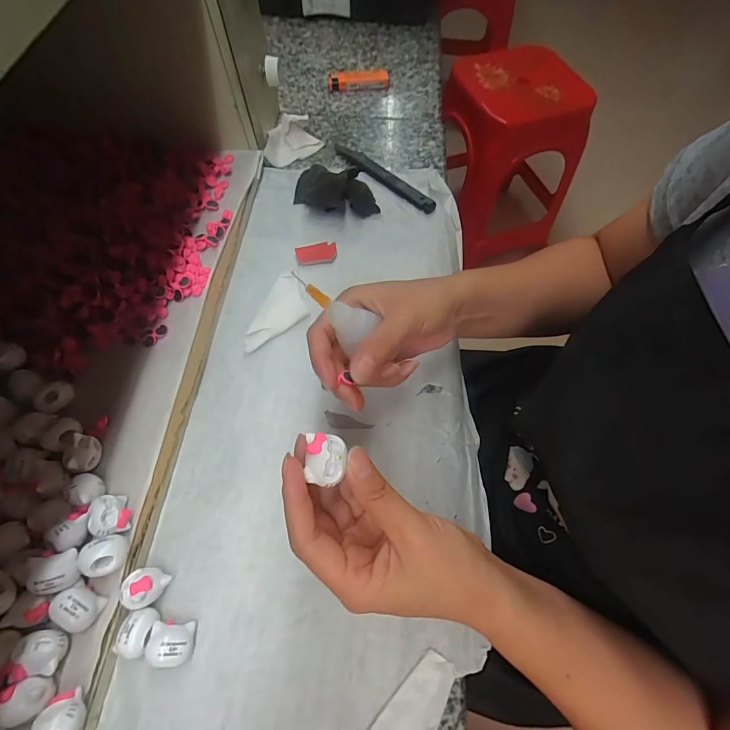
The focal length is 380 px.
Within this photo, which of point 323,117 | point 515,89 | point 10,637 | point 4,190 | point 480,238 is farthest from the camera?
point 480,238

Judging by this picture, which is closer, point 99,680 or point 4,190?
point 99,680

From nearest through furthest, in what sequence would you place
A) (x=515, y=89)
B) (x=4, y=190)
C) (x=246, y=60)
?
1. (x=4, y=190)
2. (x=246, y=60)
3. (x=515, y=89)

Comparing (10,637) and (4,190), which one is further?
(4,190)

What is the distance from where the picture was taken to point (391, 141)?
0.462 metres

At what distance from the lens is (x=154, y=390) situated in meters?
0.301

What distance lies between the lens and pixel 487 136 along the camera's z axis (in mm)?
942

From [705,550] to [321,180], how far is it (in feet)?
1.285

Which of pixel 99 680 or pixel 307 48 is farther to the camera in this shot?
pixel 307 48

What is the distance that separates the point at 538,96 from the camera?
0.981m

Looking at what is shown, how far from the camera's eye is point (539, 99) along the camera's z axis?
38.28 inches

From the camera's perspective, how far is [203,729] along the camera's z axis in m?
0.219

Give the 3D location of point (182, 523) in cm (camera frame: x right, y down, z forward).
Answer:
(-12.9, 11.2, 27.0)

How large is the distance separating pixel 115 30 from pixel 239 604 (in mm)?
531

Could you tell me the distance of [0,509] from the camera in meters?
0.246

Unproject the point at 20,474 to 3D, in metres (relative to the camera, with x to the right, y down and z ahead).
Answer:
(-0.231, 0.073, 0.256)

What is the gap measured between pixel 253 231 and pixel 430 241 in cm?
18.2

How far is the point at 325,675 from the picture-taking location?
0.763ft

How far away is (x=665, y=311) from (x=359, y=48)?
0.604m

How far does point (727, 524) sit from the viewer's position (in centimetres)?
16.3

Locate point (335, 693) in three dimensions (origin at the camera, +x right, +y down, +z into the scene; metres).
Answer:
(-0.018, 0.197, 0.229)

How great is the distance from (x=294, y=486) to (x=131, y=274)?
254 mm

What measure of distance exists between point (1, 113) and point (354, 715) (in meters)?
0.581
